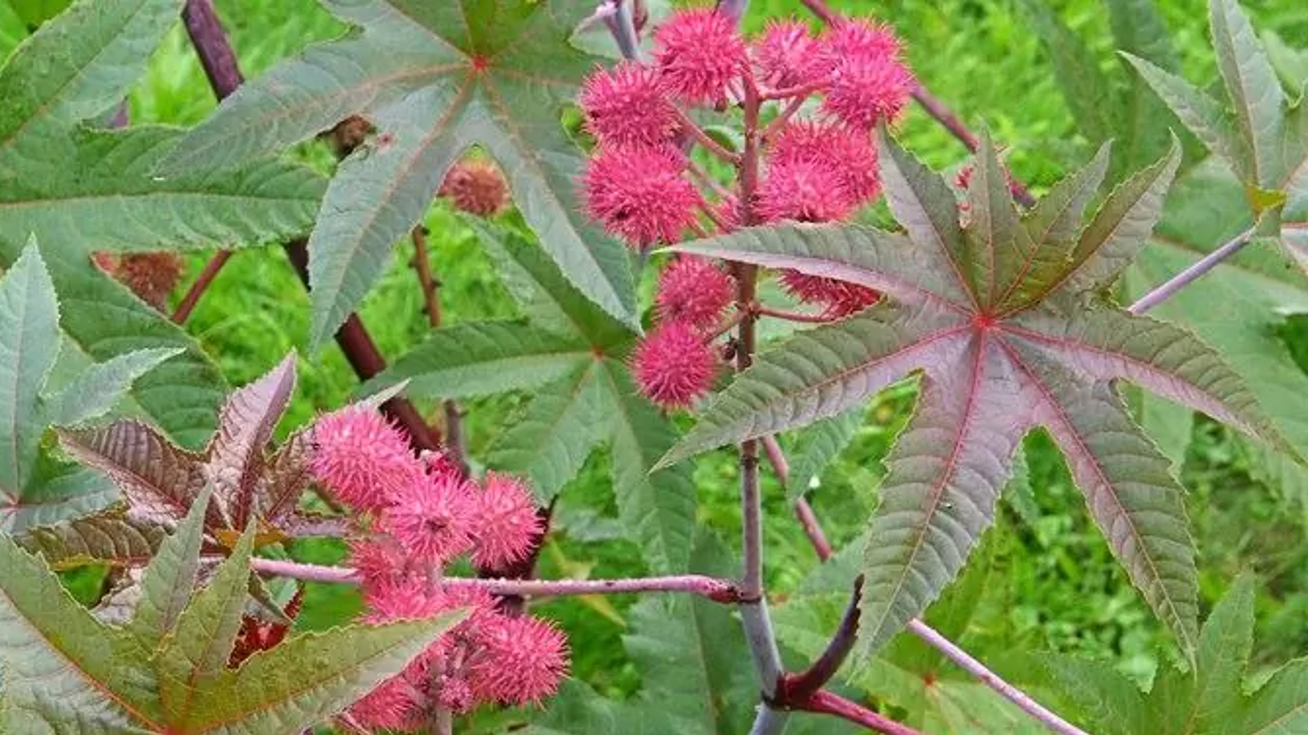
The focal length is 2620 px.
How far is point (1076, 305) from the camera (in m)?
0.86
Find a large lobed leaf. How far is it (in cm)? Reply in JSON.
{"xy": [990, 372], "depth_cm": 86.0}
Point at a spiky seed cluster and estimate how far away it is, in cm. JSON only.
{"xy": [413, 567], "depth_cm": 84.5}
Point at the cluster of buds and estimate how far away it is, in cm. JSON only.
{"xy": [693, 165], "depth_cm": 93.1}
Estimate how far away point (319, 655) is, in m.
0.77
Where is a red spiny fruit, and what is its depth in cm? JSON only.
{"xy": [642, 194], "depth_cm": 88.6}
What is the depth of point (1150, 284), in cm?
123.9
